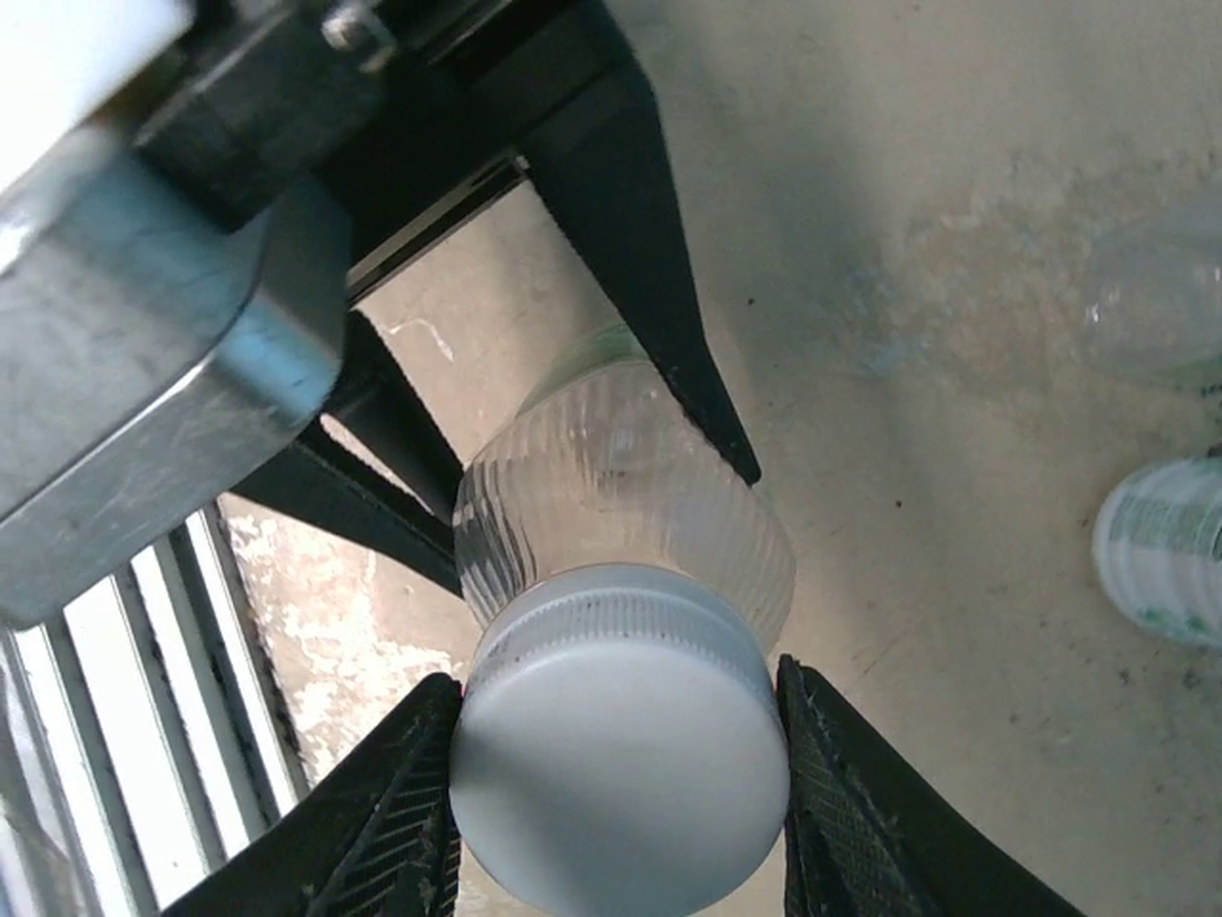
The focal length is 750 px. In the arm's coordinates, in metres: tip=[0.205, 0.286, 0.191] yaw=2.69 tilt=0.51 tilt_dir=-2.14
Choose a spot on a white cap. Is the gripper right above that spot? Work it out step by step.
White cap: pixel (621, 765)
Going straight down, the gripper lands at: (622, 709)
Gap right in the image ≈ -0.001 m
Gap up in the image ≈ -0.002 m
Image right, in the arm's axes = (cos(yaw), sin(yaw)) = (cos(2.69), sin(2.69)) = (-0.900, 0.436)
Image up, in the arm's axes = (-sin(yaw), cos(yaw)) = (-0.436, -0.900)
Move = gap right · image right + gap up · image up = -0.001 · (-0.900, 0.436) + (-0.002) · (-0.436, -0.900) = (0.002, 0.001) m
New position = tip + move = (0.205, 0.286) + (0.002, 0.001) = (0.207, 0.287) m
Length of the move = √(0.002² + 0.001²) = 0.002 m
Lined up (within 0.02 m)? 0.002 < 0.02, so yes
